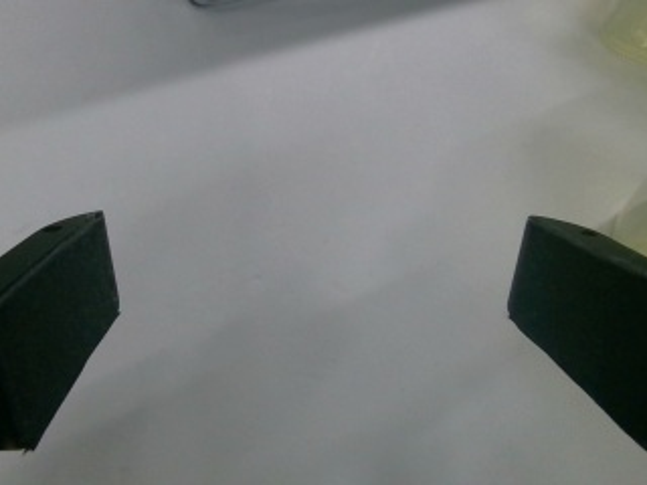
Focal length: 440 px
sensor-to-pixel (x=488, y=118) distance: 0.199 m.
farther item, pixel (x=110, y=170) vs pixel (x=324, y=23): Pixel (x=324, y=23).
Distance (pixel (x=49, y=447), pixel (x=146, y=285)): 0.049 m.
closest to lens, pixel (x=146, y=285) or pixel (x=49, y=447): Pixel (x=49, y=447).
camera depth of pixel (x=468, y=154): 0.185 m.
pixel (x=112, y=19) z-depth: 0.193 m.
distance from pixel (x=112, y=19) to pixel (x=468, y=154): 0.170 m.
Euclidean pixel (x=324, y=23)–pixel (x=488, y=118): 0.090 m.
